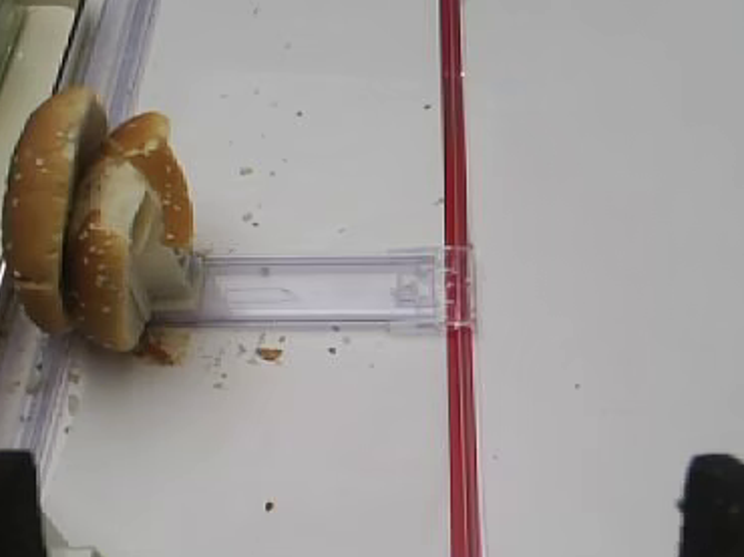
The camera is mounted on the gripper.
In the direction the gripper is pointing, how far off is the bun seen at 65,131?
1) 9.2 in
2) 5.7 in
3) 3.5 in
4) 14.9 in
1) 9.2 in

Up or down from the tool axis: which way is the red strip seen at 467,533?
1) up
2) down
2) down

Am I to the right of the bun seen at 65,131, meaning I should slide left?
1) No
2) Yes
2) Yes

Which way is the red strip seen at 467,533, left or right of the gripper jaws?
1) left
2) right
2) right

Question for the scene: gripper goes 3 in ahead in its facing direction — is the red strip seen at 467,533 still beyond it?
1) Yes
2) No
1) Yes

